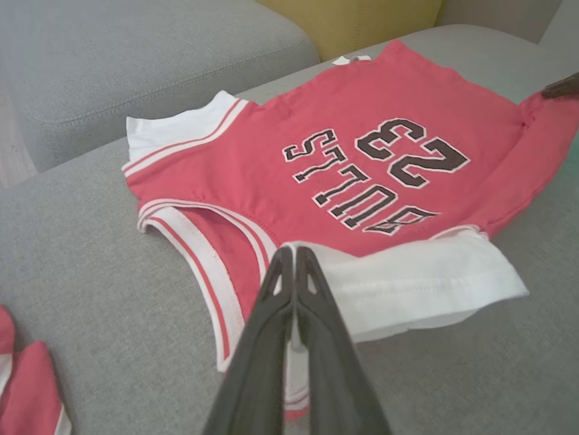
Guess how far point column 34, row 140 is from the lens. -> 44.8 cm
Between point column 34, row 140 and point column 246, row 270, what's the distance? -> 45.2 cm
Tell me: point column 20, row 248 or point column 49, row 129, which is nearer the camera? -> point column 20, row 248
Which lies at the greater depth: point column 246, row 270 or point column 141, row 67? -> point column 141, row 67
